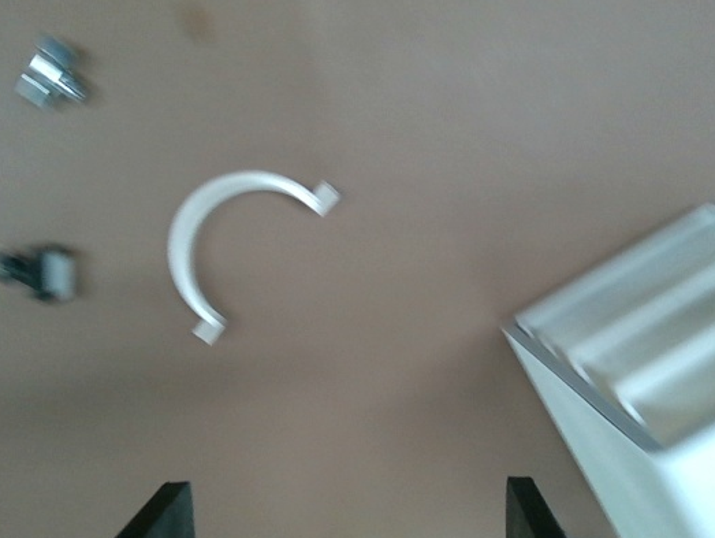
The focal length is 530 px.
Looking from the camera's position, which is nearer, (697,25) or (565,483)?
(697,25)

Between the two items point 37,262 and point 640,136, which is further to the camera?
point 640,136

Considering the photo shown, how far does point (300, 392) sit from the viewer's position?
57.5 cm

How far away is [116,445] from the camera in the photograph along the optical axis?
56.7 centimetres

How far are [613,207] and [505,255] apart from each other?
0.13 m

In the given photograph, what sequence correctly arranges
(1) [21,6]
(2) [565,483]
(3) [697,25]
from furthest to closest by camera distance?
1. (2) [565,483]
2. (3) [697,25]
3. (1) [21,6]

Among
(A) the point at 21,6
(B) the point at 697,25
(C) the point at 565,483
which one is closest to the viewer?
(A) the point at 21,6

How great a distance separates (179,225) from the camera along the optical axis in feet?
1.70

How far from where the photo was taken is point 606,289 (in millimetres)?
553

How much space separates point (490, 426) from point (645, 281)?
0.24 metres

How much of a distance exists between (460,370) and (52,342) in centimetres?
42.4

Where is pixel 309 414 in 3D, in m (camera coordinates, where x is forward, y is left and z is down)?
(0.581, 0.052, 0.160)

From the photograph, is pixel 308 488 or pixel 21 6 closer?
pixel 21 6

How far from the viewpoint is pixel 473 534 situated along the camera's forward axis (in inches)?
24.76

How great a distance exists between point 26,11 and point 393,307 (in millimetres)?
429

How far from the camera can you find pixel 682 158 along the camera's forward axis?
22.12 inches

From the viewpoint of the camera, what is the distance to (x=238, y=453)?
0.58 meters

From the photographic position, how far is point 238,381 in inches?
22.29

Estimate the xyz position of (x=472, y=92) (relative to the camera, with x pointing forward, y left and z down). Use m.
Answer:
(0.530, -0.115, -0.176)

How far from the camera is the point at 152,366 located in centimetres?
55.5

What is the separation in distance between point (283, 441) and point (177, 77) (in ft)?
1.26

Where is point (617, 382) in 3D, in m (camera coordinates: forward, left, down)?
(0.370, -0.188, 0.082)

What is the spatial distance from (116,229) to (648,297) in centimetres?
51.4
